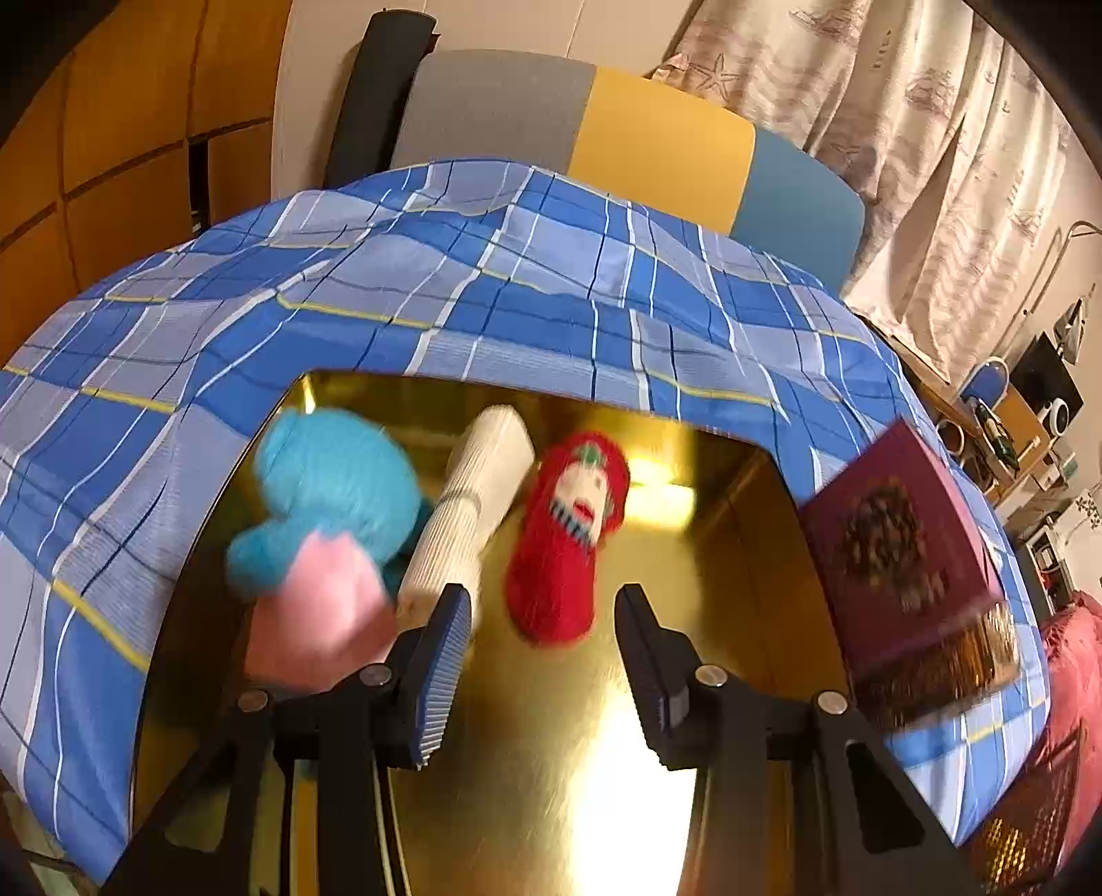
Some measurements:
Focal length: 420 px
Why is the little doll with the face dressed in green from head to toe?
It isn't dressed in green; the doll with the face is mostly red.
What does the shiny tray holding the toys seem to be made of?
Gold-coloured metal
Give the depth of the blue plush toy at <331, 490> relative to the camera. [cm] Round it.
14 cm
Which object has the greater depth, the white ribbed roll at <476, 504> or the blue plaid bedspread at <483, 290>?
The blue plaid bedspread
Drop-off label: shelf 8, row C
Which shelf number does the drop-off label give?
The label gives shelf 8.
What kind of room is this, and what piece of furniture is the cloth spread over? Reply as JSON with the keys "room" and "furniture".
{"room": "bedroom", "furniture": "bed"}
